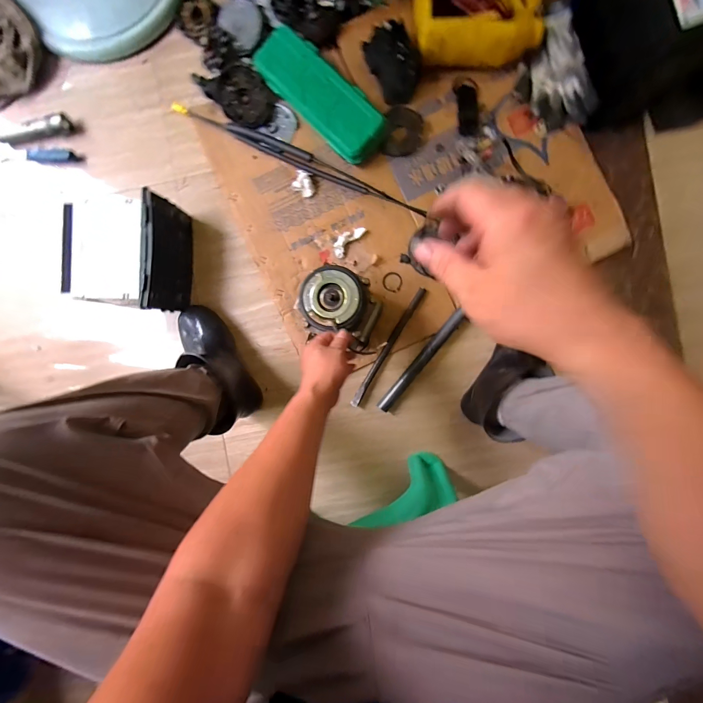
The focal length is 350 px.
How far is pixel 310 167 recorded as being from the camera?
691mm

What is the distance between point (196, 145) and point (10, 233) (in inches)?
27.86

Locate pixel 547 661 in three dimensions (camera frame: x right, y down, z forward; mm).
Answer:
(159, 252, 282)

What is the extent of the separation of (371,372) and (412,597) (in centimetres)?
42.0

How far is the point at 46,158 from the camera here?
2.486 feet

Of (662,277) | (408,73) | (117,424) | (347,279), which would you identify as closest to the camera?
(117,424)

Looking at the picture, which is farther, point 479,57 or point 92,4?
point 92,4

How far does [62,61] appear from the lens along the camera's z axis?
2.561 feet

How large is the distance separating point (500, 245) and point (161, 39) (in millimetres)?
959

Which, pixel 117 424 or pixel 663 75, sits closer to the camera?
pixel 117 424

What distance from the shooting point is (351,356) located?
52.9 cm

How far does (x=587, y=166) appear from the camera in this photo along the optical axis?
66.4cm

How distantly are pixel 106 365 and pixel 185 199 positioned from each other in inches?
18.20

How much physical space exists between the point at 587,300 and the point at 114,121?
3.206 ft

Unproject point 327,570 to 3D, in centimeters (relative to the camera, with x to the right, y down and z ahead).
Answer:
(-2.4, 21.8, 34.5)

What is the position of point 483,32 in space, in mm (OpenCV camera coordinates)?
(230, -559, 606)

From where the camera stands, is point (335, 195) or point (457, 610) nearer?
point (457, 610)

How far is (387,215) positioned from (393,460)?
0.509 m

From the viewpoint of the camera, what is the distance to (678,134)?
27.25 inches

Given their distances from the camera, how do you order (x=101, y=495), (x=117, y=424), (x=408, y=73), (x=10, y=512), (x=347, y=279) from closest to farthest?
(x=10, y=512) < (x=101, y=495) < (x=117, y=424) < (x=347, y=279) < (x=408, y=73)

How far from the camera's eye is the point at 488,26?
0.599m

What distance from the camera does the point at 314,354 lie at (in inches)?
18.33

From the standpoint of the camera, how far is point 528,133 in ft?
2.250
